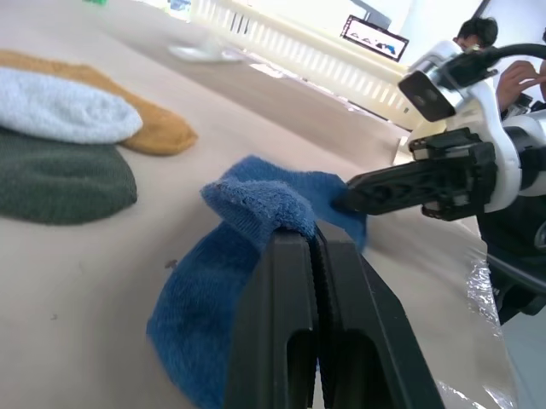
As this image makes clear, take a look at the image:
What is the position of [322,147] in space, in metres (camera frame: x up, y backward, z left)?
(0.063, -0.365, -0.053)

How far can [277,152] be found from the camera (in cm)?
30.8

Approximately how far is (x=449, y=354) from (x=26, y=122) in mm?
251

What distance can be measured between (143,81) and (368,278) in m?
0.33

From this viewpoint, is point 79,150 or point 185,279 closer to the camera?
point 185,279

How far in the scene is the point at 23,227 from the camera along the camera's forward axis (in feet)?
0.46

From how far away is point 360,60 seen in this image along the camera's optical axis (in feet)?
1.08

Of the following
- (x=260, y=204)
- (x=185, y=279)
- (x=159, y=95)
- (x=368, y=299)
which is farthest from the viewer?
(x=159, y=95)

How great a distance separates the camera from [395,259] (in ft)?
0.73

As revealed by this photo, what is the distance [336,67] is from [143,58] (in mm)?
225

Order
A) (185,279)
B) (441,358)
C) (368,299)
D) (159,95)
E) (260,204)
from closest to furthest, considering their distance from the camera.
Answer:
(368,299) < (260,204) < (185,279) < (441,358) < (159,95)

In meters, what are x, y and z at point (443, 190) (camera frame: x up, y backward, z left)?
(0.010, -0.212, -0.106)

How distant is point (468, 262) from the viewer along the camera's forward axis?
25.6 cm

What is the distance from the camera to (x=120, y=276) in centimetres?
13.7

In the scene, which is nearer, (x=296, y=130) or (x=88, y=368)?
(x=88, y=368)

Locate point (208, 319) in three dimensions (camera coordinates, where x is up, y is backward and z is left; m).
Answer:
(-0.040, -0.119, 0.023)

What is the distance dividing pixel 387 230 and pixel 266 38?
24.5 cm

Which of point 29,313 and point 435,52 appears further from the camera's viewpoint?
point 435,52

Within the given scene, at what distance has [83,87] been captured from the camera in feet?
0.76

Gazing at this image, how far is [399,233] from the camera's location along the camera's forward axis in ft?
0.84

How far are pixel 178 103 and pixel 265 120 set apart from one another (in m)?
0.10

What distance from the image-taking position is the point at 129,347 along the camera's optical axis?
11.4 cm

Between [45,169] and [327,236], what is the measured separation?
14.7 cm
